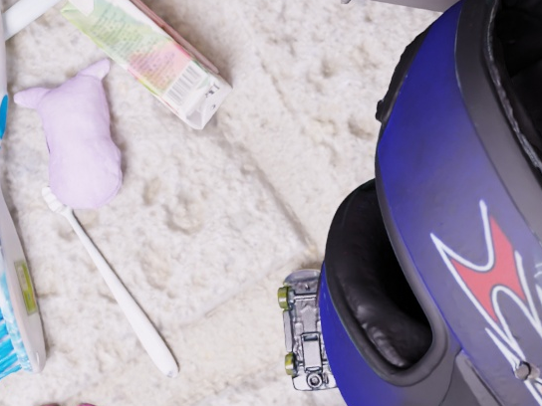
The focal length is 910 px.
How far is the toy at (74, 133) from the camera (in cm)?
69.5
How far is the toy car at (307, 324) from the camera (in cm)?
68.0
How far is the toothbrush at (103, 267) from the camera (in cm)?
71.6
